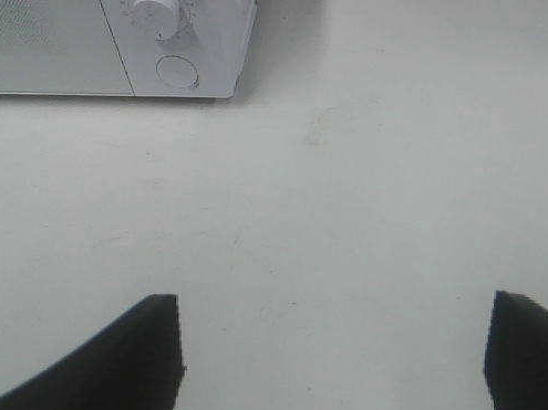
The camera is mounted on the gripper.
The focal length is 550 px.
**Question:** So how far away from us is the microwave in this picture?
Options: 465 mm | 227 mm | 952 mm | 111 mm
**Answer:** 465 mm

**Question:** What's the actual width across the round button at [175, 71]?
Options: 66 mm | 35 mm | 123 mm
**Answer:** 35 mm

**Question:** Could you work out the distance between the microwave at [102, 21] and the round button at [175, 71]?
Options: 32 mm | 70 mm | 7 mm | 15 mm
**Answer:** 70 mm

